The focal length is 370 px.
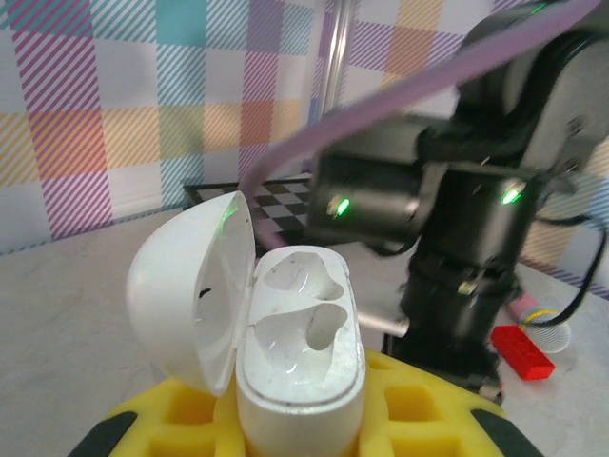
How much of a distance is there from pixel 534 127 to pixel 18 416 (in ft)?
1.300

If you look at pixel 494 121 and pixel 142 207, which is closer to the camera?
pixel 494 121

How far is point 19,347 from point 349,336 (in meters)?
0.405

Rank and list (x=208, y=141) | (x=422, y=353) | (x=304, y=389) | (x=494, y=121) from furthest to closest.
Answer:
1. (x=208, y=141)
2. (x=422, y=353)
3. (x=494, y=121)
4. (x=304, y=389)

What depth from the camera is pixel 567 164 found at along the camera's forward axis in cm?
16.4

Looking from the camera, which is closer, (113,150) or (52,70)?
(52,70)

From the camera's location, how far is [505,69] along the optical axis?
0.156 meters

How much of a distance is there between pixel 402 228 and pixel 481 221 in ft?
0.137

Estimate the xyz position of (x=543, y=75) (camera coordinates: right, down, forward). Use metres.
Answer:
(0.098, -0.062, 0.148)

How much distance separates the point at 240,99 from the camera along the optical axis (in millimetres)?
697

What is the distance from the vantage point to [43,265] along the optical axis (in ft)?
1.504

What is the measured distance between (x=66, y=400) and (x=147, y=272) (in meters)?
0.336

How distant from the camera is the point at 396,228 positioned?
192 millimetres

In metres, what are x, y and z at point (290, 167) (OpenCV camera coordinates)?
(-0.020, -0.150, 0.900)

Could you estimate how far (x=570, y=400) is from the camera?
389 millimetres

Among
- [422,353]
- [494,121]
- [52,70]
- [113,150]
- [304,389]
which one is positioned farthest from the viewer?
[113,150]

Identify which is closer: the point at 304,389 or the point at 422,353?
the point at 304,389

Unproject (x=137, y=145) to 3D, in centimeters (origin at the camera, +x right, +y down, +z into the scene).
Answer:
(-24.8, -13.0, 57.2)

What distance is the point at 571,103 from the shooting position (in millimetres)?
147

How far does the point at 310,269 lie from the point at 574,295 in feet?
2.181

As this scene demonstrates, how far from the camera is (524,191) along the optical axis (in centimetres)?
18.3

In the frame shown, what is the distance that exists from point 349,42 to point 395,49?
0.111 meters

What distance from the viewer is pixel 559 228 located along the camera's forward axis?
2.189 feet
